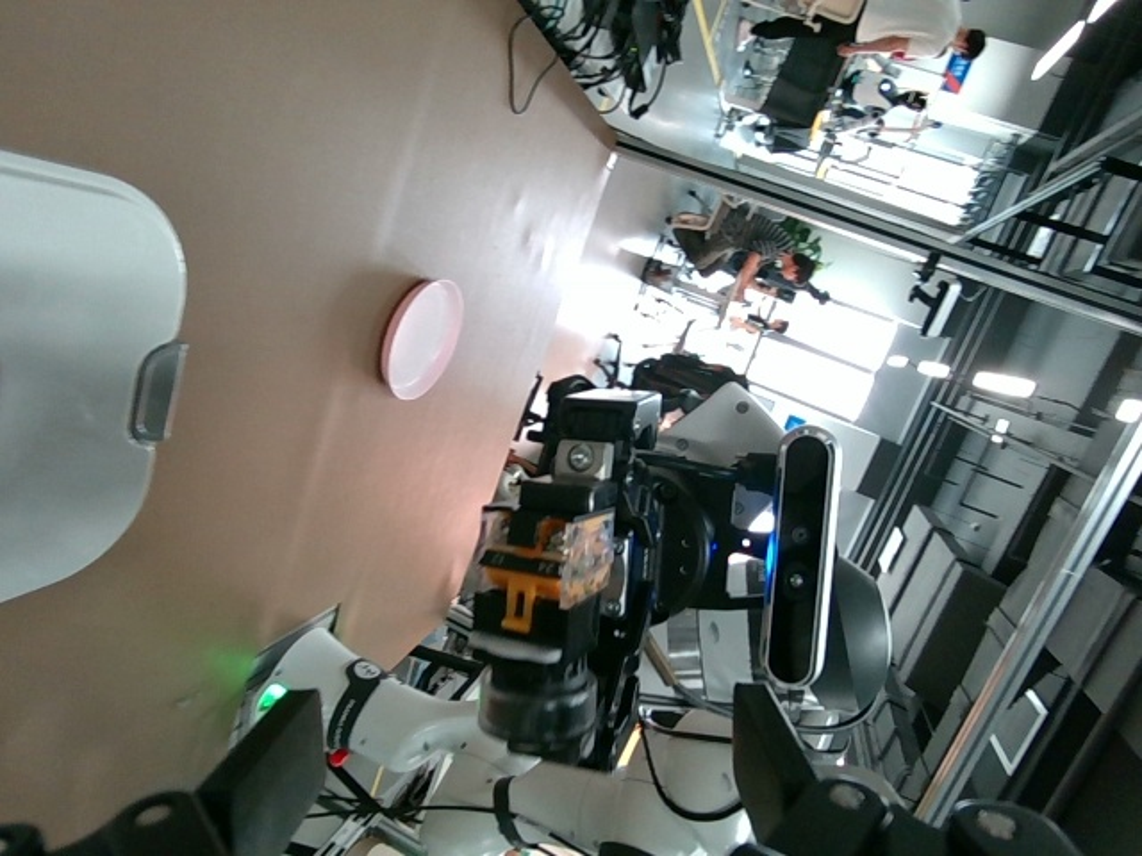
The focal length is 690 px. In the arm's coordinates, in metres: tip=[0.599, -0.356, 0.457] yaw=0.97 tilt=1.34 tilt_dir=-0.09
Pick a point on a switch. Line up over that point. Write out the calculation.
Switch: pixel (536, 582)
Where the gripper would land: left of the image
Gap right in the image ≈ 0.031 m
Gap up in the image ≈ -0.024 m
Image right, in the arm's axes = (cos(yaw), sin(yaw)) = (cos(0.97), sin(0.97)) = (0.565, 0.825)
Image up, in the arm's axes = (-sin(yaw), cos(yaw)) = (-0.825, 0.565)
Move = gap right * image right + gap up * image up = 0.031 * (0.565, 0.825) + (-0.024) * (-0.825, 0.565) = (0.037, 0.012) m
Goal = tip + move = (0.599, -0.356) + (0.037, 0.012) = (0.636, -0.344) m
Distance to move = sqrt(0.037^2 + 0.012^2) = 0.039 m
Lined up to begin with (within 0.02 m)? 0.039 >= 0.02, so no
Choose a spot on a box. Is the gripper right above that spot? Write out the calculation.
Box: pixel (74, 395)
Where the gripper would land: left of the image
Gap right in the image ≈ 0.043 m
Gap up in the image ≈ -0.151 m
Image right, in the arm's axes = (cos(yaw), sin(yaw)) = (cos(0.97), sin(0.97)) = (0.565, 0.825)
Image up, in the arm's axes = (-sin(yaw), cos(yaw)) = (-0.825, 0.565)
Move = gap right * image right + gap up * image up = 0.043 * (0.565, 0.825) + (-0.151) * (-0.825, 0.565) = (0.149, -0.050) m
Goal = tip + move = (0.599, -0.356) + (0.149, -0.050) = (0.748, -0.406) m
Distance to move = sqrt(0.149^2 + (-0.050)^2) = 0.157 m
Lined up (within 0.02 m)? 0.157 >= 0.02, so no
